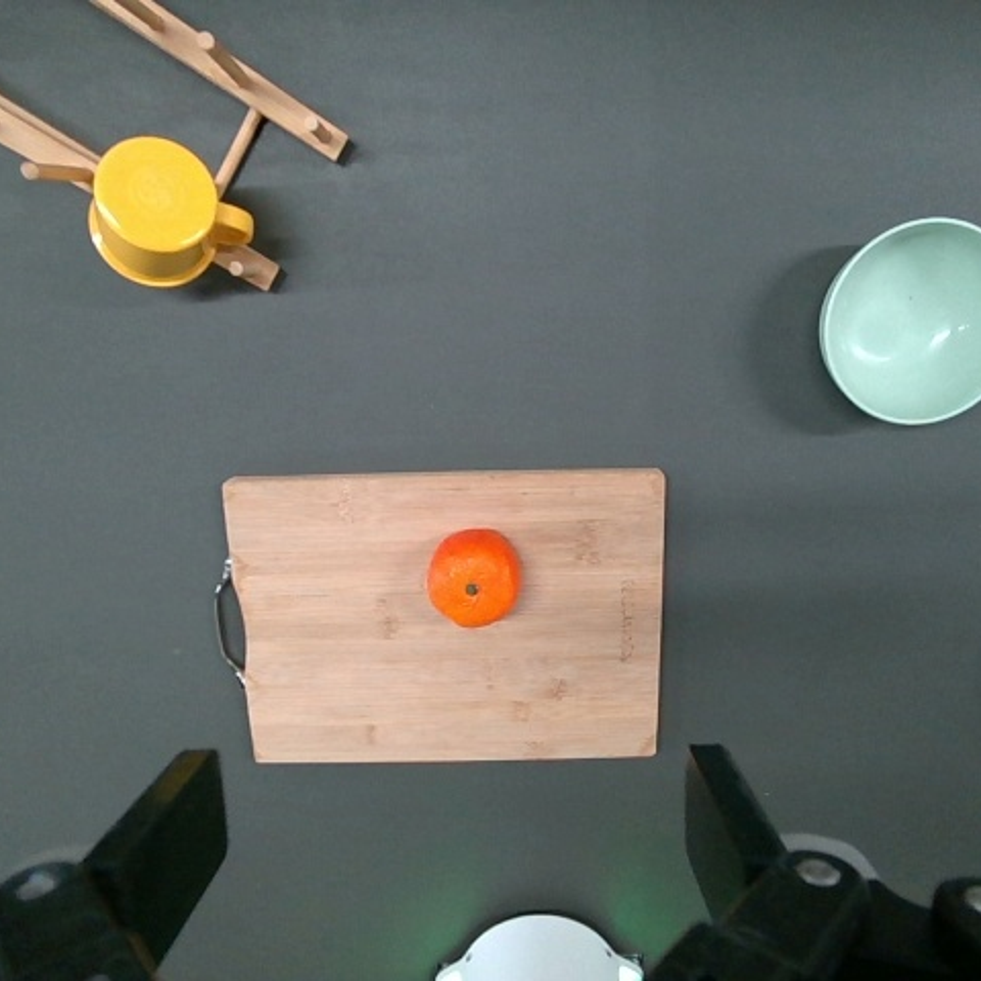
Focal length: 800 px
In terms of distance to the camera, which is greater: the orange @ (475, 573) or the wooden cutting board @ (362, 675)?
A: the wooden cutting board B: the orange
A: the wooden cutting board

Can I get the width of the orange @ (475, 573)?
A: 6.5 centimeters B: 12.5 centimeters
A: 6.5 centimeters

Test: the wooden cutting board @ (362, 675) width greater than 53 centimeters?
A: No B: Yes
A: No

